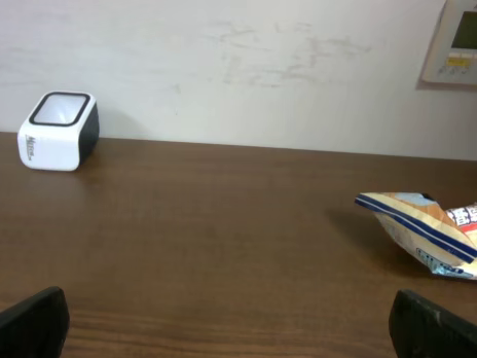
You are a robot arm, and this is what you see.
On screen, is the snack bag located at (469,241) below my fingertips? No.
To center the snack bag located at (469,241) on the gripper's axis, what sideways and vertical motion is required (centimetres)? The in-plane displacement from the gripper axis to the snack bag located at (469,241) amounts to 21.2 cm to the right and 9.5 cm down.
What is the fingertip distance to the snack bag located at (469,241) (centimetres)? The snack bag lies roughly 29.0 cm from the fingertips.
